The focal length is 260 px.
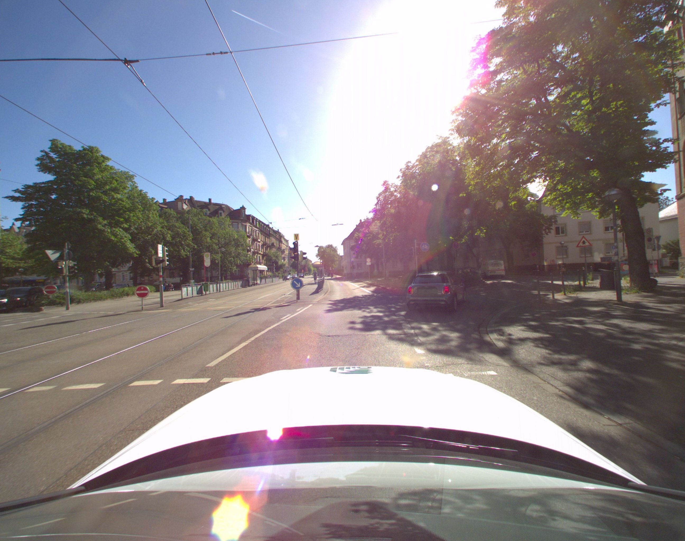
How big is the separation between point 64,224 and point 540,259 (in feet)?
174

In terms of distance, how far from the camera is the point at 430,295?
8.71m

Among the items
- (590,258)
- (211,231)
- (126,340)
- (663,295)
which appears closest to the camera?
(126,340)

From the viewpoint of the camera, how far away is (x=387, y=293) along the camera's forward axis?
57.1ft

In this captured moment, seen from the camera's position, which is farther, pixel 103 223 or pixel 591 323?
pixel 103 223

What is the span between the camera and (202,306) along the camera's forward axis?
13621 mm

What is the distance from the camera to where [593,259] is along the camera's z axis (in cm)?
3424

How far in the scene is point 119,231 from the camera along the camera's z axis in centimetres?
2216

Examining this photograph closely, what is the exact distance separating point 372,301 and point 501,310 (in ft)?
18.7

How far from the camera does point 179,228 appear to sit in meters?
31.1

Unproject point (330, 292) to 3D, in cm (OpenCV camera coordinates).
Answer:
(-126, 177, 1940)

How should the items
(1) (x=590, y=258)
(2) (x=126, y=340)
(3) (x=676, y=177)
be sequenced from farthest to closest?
(1) (x=590, y=258) → (3) (x=676, y=177) → (2) (x=126, y=340)

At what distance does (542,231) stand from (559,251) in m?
3.45

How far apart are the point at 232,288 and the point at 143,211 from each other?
13.2m

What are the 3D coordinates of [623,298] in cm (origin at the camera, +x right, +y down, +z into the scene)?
(959, 102, 891)

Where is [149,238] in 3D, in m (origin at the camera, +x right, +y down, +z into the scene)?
(-22.31, -3.35, 28.96)

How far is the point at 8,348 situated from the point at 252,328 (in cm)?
566

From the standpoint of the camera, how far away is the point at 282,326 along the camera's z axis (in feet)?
23.9

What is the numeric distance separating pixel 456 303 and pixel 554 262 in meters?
36.0

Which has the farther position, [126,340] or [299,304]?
[299,304]

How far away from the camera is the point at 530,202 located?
114ft

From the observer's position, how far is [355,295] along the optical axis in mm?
16174

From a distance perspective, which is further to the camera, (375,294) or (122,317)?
(375,294)
